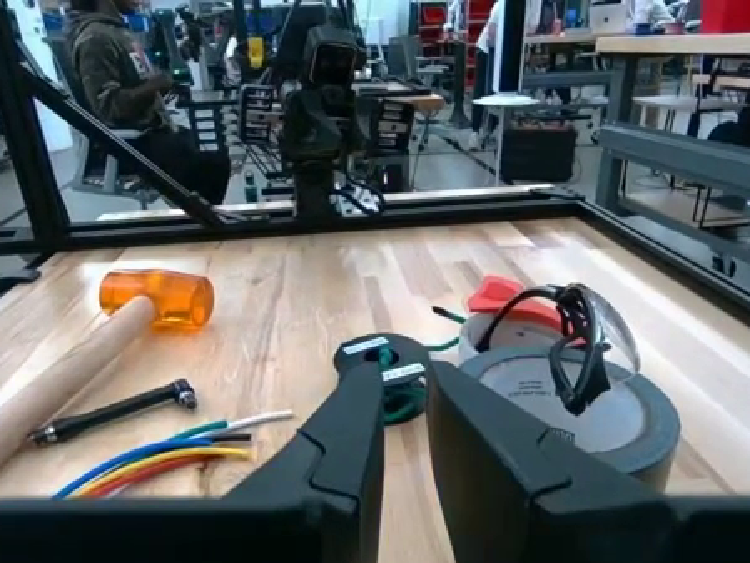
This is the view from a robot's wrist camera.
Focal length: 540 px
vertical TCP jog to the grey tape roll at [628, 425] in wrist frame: down 8.1 cm
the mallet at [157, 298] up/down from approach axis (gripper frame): down 11.7 cm
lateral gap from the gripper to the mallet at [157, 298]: left 18.3 cm
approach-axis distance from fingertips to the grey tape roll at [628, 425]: 10.8 cm
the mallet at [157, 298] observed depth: 48.9 cm
